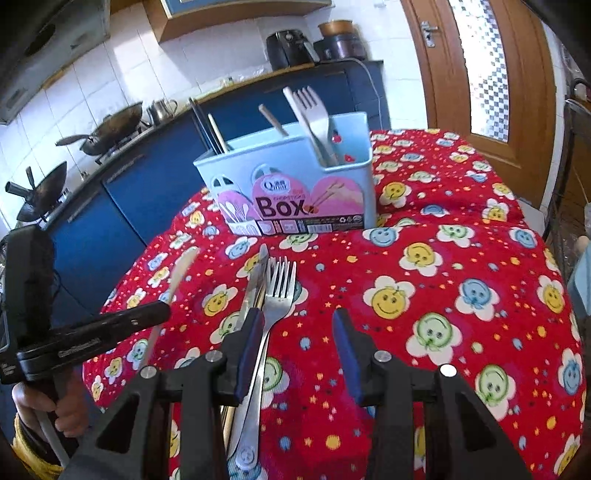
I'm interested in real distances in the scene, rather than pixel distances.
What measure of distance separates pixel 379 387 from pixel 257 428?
10.3cm

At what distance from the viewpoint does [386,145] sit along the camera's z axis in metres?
0.36

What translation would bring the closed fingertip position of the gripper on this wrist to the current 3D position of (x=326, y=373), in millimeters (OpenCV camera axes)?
(19, 41, 6)

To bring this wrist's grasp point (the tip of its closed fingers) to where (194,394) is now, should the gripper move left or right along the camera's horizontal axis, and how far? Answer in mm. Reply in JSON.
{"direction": "left", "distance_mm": 33}

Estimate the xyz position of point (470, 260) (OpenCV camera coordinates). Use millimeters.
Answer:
(150, 3, 153)

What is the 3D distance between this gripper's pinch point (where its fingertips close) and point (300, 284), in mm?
71

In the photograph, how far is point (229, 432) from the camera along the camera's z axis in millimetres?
118

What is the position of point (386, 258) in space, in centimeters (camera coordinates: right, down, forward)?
(7.9, 0.1, 18.7)

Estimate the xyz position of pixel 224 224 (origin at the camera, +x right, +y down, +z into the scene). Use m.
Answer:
(-0.115, -0.052, 0.350)

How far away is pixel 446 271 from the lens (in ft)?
0.51

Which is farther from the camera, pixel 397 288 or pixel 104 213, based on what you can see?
pixel 104 213

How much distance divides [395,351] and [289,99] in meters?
0.25

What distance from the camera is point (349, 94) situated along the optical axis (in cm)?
97.9

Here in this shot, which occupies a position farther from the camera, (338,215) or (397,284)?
(338,215)

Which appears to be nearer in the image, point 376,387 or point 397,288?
point 376,387

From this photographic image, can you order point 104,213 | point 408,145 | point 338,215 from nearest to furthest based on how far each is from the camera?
point 338,215 → point 408,145 → point 104,213

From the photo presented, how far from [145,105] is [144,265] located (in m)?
1.07

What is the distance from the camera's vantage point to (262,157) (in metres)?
0.20

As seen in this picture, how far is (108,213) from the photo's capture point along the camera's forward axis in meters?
0.55

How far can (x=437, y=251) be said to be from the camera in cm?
17.2

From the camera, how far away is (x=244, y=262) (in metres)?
0.24

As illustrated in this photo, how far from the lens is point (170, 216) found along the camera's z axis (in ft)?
2.34

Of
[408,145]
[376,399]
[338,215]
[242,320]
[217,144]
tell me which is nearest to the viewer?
[376,399]

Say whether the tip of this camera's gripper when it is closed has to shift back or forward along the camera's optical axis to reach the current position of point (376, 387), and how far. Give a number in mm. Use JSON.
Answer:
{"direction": "back", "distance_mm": 64}

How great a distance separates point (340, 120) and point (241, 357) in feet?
0.75

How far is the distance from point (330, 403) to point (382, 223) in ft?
0.68

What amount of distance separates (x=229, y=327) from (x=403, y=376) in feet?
0.51
